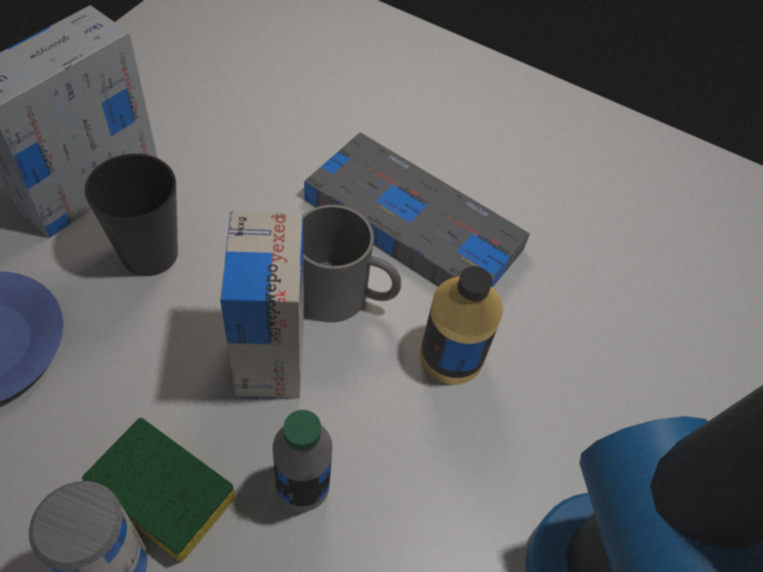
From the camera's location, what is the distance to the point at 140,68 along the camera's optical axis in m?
1.025

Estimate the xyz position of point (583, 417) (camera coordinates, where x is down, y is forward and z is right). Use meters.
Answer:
(0.134, 0.788, 0.205)

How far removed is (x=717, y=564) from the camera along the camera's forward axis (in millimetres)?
492

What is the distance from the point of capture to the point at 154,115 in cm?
97.9

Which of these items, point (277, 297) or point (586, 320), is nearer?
point (277, 297)

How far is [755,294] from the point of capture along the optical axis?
895mm

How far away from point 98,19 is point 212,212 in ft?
0.773

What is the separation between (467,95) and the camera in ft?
3.435

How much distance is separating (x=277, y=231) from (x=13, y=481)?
33.6 centimetres

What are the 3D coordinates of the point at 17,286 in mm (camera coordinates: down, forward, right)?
(0, 806, -379)

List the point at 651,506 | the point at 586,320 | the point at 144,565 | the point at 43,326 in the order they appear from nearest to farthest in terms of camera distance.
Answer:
the point at 651,506, the point at 144,565, the point at 43,326, the point at 586,320

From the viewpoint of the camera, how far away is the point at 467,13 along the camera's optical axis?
2.288m

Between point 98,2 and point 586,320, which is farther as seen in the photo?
point 98,2

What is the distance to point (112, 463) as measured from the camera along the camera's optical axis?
691 millimetres

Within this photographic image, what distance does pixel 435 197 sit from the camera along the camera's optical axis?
896mm

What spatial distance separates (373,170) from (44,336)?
15.83 inches

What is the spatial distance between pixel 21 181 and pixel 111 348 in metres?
0.192
